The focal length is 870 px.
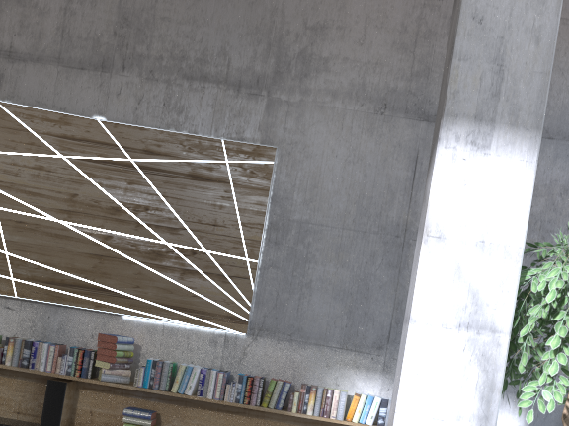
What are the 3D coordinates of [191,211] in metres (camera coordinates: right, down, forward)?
(-0.74, 0.00, 7.01)

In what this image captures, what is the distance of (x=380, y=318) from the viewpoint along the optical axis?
680cm

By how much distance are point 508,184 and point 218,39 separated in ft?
13.7

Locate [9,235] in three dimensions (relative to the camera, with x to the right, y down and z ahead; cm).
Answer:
(-217, 19, 698)

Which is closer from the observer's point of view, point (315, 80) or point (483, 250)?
point (483, 250)

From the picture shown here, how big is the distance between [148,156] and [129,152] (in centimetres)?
15

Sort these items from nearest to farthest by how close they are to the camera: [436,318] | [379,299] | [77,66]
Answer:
[436,318] → [379,299] → [77,66]

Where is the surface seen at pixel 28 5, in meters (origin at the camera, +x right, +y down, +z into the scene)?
(-2.08, -1.67, 7.36)

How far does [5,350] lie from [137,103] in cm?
223

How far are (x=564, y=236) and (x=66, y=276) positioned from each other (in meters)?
4.34

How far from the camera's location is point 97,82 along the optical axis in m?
7.24

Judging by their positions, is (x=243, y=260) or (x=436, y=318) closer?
(x=436, y=318)

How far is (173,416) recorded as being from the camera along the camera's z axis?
6.84 meters

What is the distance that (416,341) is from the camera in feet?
11.2

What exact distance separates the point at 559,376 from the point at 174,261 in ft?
13.5

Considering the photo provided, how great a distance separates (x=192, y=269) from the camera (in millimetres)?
6950

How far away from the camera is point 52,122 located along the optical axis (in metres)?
7.08

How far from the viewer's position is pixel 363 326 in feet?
22.3

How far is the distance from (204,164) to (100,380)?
1891 mm

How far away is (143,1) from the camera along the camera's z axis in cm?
728

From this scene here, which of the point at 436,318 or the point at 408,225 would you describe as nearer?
the point at 436,318

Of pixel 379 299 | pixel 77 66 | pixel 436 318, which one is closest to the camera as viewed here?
pixel 436 318

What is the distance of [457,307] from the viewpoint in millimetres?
3422
